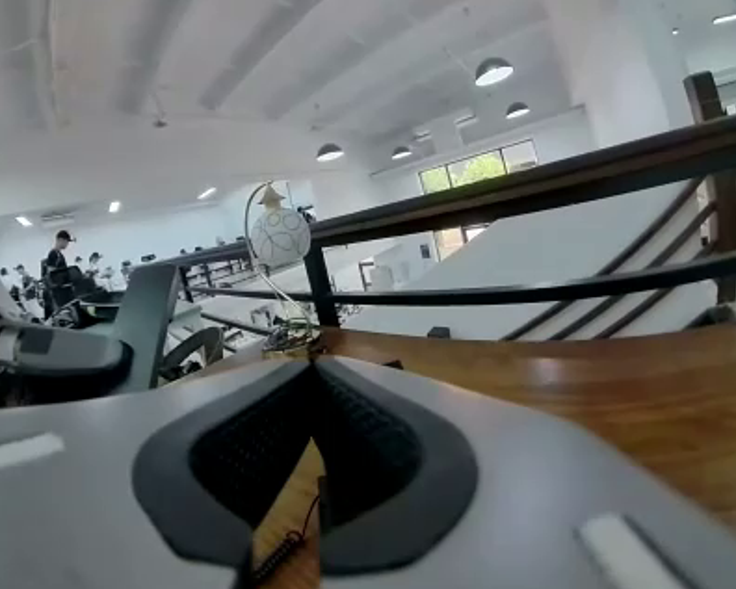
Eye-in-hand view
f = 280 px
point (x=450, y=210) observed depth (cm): 58.9
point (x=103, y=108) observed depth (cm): 267.5
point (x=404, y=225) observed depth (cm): 67.1
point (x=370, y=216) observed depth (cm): 70.6
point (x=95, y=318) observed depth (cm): 129.1
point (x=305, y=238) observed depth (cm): 59.8
